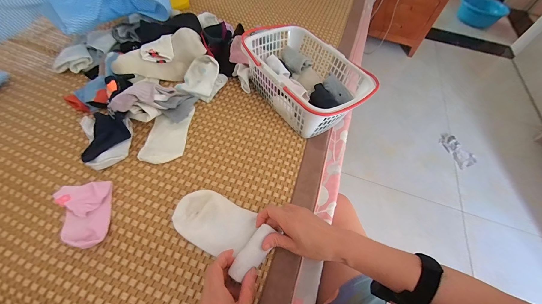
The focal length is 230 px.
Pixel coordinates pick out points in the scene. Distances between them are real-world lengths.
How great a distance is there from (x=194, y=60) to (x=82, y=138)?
289 mm

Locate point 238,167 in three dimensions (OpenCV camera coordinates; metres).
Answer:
(-0.064, 0.030, 0.450)

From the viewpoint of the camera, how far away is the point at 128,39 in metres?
0.613

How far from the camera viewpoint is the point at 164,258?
1.197ft

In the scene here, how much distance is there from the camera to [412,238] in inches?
38.26

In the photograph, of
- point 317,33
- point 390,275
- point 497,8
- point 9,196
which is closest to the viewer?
point 390,275

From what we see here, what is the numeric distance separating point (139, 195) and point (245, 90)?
0.333 metres

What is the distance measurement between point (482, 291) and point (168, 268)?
16.82 inches

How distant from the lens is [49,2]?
20.57 inches

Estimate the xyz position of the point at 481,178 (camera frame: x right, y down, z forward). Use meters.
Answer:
(1.060, 0.133, 1.145)

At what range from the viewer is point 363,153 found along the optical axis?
1.215m

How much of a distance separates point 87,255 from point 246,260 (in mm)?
258

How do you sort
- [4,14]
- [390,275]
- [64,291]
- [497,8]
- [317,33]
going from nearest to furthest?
1. [390,275]
2. [64,291]
3. [4,14]
4. [317,33]
5. [497,8]

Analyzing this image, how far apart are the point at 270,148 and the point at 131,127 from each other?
293mm

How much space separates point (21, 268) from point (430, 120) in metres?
1.763

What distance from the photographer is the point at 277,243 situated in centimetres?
34.1

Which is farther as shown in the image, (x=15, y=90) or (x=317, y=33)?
(x=317, y=33)

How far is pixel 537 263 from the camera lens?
2.965ft

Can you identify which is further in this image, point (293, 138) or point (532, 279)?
point (532, 279)

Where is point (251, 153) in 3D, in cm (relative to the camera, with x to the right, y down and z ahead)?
(-3.9, 0.3, 47.1)

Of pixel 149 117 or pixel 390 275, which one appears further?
pixel 149 117

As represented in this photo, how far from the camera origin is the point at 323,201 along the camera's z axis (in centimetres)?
44.4

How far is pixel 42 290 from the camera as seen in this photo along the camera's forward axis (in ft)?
1.120
